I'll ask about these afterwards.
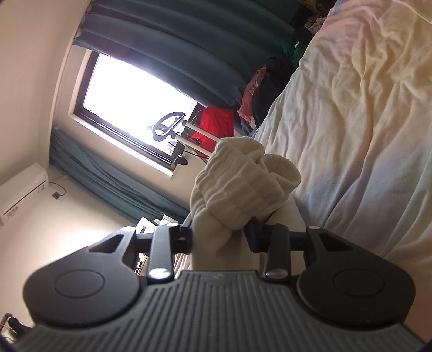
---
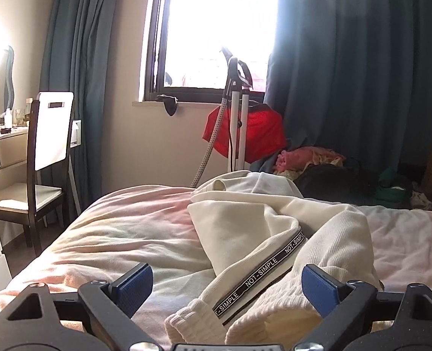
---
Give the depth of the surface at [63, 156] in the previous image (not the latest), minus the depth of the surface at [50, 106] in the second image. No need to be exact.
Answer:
3 ft.
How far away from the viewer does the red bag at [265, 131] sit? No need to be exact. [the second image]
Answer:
5 ft.
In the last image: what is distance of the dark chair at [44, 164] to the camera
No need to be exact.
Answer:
4 ft.
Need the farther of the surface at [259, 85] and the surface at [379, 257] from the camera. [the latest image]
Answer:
The surface at [259, 85].
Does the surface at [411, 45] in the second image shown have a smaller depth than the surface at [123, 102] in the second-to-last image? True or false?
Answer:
True.
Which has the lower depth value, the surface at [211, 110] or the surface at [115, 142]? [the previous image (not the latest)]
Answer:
The surface at [211, 110].
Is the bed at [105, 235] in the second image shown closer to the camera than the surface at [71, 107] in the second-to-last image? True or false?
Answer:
True.
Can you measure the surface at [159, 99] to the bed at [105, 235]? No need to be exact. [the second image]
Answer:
5 ft.
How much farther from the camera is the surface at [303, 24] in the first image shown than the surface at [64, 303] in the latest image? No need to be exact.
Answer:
4 ft.
